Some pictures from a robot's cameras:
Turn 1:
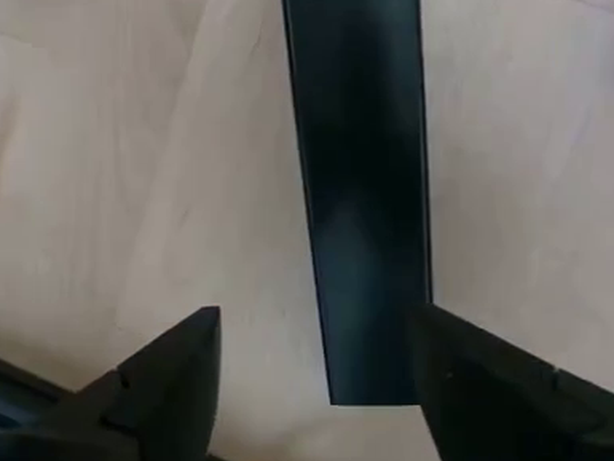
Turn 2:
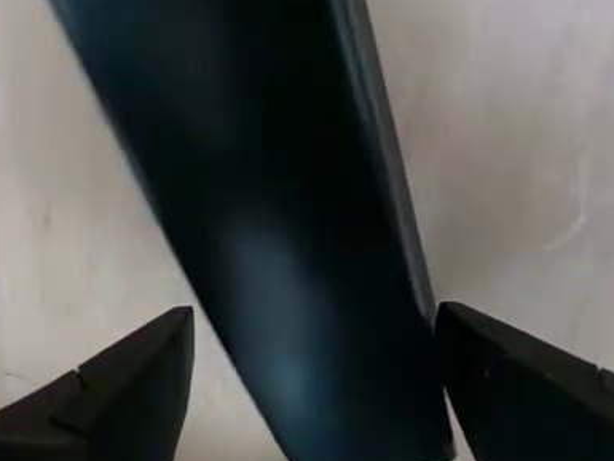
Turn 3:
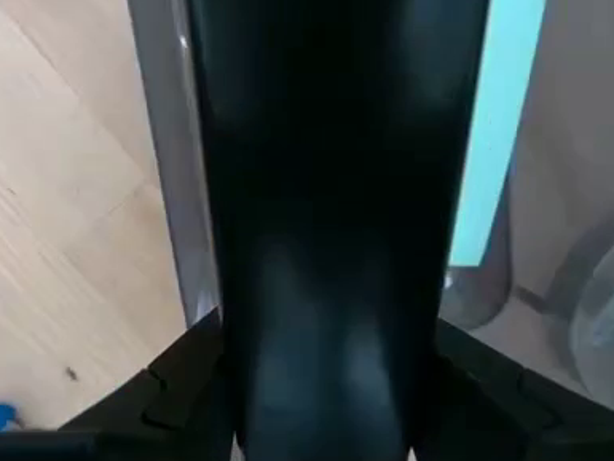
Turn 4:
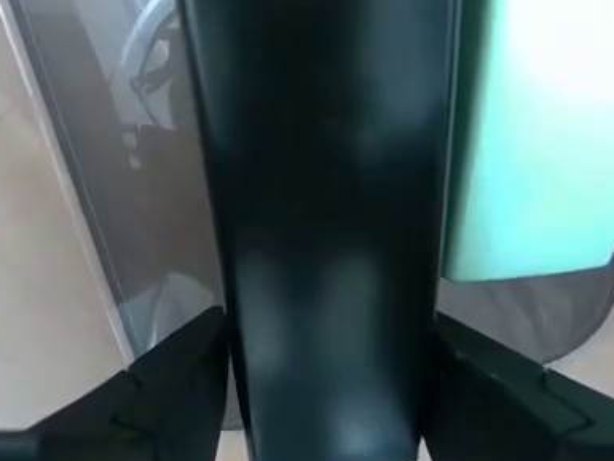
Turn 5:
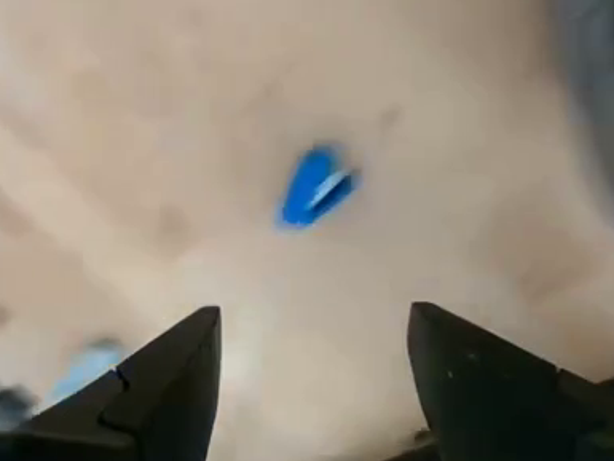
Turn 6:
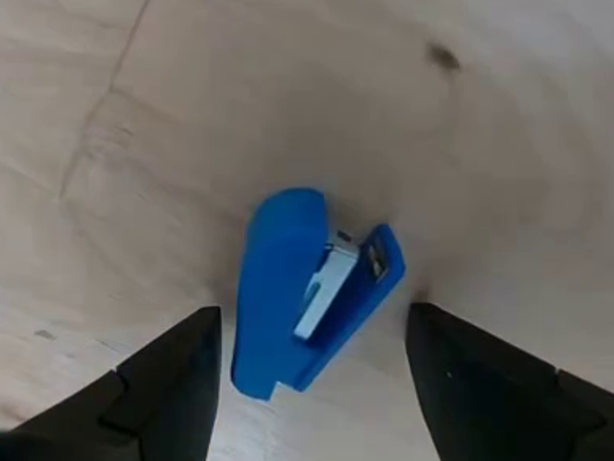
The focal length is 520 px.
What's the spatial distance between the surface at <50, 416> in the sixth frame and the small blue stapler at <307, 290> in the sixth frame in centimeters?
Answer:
4.5
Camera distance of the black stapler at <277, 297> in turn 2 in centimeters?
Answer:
8.8
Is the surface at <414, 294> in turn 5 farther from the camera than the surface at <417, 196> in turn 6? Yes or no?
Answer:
Yes
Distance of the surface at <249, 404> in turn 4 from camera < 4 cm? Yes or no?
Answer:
No
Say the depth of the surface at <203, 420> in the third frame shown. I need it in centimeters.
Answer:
6.4
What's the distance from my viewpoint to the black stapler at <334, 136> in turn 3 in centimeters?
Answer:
6.1
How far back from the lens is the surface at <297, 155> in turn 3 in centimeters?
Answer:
6.2
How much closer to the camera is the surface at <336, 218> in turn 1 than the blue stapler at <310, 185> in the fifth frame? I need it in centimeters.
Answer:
11.5
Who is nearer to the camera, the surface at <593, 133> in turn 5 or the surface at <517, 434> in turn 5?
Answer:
surface at <517, 434> in turn 5
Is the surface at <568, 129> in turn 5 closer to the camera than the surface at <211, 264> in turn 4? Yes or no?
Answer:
No
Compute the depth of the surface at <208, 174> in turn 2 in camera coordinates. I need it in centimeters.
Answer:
7.9
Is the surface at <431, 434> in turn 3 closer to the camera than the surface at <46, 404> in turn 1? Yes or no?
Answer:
Yes
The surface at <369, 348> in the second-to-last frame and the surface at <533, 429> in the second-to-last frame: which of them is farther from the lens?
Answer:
surface at <369, 348> in the second-to-last frame
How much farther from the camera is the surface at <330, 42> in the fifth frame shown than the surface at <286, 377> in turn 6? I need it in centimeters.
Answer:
12.3
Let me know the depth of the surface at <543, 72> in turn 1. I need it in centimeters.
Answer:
16.2
